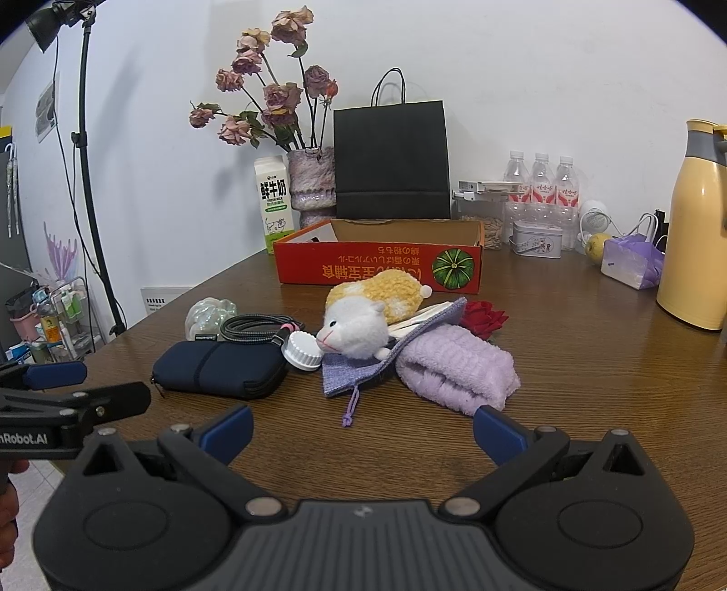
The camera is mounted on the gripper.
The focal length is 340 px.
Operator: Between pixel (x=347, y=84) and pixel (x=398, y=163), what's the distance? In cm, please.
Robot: 29 cm
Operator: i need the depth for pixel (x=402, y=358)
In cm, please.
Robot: 27 cm
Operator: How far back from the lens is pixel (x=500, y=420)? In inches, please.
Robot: 4 in
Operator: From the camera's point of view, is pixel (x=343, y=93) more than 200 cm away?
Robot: no
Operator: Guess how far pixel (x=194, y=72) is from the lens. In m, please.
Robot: 0.74 m
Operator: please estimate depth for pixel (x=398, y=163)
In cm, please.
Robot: 66 cm
